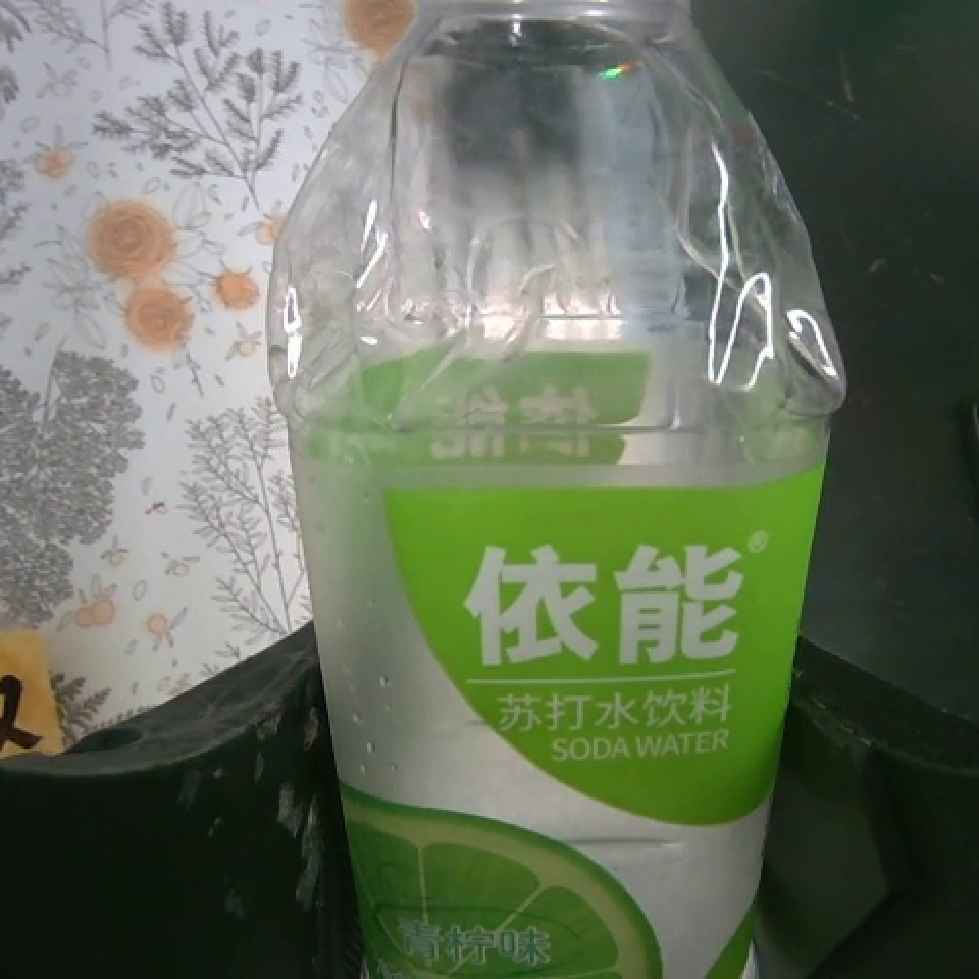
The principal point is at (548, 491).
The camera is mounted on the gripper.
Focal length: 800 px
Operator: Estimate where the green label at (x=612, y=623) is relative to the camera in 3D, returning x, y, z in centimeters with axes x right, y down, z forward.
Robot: (0.6, 1.2, 7.4)
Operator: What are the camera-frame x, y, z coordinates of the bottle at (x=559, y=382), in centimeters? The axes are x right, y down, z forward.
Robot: (0.1, -0.9, 6.9)
